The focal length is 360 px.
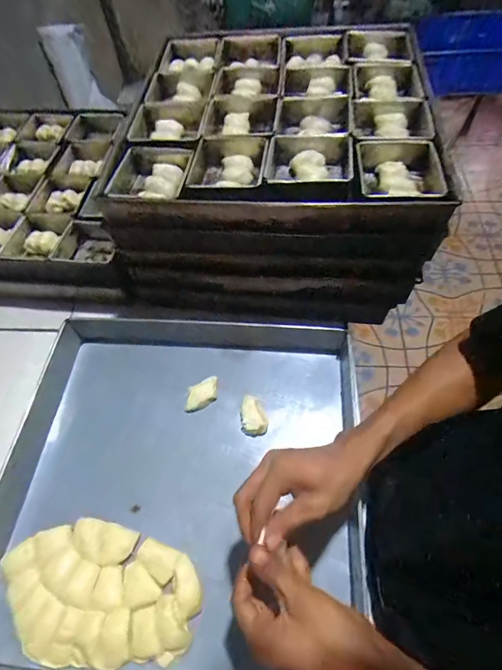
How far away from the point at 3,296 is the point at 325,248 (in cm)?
59.5

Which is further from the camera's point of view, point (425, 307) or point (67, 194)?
point (425, 307)

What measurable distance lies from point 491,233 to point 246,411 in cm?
211.5

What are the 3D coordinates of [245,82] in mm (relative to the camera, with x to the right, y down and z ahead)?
(-9, -433, 621)

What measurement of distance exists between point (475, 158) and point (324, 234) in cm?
246.4

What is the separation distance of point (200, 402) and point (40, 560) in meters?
0.282

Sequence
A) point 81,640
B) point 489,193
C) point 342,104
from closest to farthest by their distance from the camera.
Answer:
point 81,640 < point 342,104 < point 489,193

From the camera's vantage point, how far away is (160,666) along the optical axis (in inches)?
15.95

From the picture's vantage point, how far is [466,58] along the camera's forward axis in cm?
60.3

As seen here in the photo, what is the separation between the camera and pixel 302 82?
2.006 feet

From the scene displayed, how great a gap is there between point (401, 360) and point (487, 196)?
4.339ft

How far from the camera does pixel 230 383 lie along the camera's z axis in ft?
1.911

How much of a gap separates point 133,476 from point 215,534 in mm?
140

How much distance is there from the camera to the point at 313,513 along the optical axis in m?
0.312

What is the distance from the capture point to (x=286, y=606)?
0.285 m

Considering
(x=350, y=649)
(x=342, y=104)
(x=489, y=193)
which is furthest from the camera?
(x=489, y=193)

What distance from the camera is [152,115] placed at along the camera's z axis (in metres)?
0.586

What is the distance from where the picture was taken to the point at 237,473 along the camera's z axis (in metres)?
0.514

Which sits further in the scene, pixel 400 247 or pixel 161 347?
pixel 161 347

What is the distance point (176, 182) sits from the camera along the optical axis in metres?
0.516

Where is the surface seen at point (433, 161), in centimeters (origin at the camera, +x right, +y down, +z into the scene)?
(24.6, -23.3, 48.8)

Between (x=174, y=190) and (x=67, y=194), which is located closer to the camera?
(x=174, y=190)

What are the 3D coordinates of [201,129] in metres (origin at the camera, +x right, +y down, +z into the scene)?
(-0.073, -0.301, 0.532)
